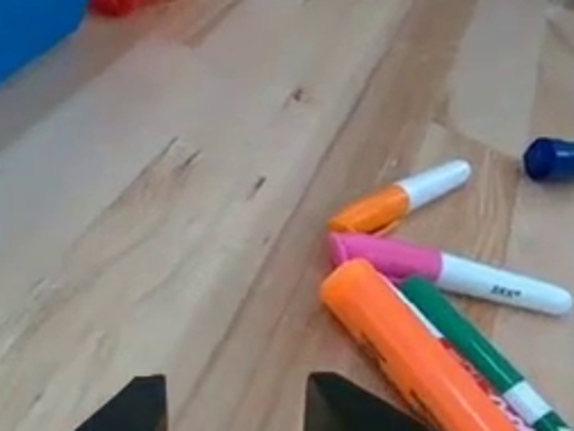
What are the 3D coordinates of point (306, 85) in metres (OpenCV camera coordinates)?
(0.007, -0.058, 0.346)

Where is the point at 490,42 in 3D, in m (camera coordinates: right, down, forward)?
(0.114, -0.098, 0.454)

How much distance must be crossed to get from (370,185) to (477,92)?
0.415ft

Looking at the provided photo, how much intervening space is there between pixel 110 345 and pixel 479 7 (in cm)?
37.8

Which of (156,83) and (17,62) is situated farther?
(156,83)

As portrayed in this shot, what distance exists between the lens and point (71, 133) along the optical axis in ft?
0.863

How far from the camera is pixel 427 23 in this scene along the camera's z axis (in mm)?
448

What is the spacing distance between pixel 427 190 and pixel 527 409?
0.101 meters

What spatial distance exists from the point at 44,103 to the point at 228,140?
72 mm

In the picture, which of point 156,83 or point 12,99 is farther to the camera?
point 156,83

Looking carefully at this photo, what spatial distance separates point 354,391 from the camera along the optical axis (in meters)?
0.100

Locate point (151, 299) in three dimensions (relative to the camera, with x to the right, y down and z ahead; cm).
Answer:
(-4.0, 2.5, 21.3)

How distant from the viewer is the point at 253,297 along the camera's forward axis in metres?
0.228

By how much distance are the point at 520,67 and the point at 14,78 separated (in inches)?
11.04

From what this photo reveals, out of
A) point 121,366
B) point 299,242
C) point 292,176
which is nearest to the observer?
point 121,366

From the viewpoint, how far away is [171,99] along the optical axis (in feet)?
0.992

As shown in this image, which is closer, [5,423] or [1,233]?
[5,423]

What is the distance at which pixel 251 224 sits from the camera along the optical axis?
255mm

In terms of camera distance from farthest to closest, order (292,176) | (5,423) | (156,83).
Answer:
(156,83)
(292,176)
(5,423)

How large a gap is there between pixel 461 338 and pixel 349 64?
0.606ft

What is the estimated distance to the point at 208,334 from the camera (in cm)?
21.0

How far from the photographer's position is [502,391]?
21.9 centimetres

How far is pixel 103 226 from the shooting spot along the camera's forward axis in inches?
9.09
